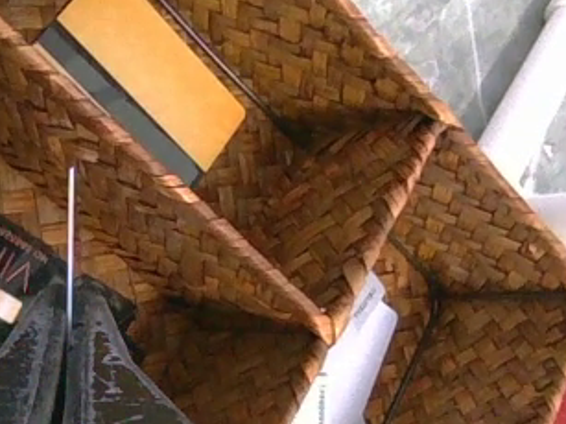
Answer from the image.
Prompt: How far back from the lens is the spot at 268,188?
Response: 0.347 m

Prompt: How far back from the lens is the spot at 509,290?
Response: 0.375 m

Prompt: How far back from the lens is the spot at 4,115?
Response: 0.239 m

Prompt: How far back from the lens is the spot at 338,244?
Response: 0.287 m

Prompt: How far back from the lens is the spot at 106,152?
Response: 0.226 m

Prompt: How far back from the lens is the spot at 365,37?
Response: 0.284 m

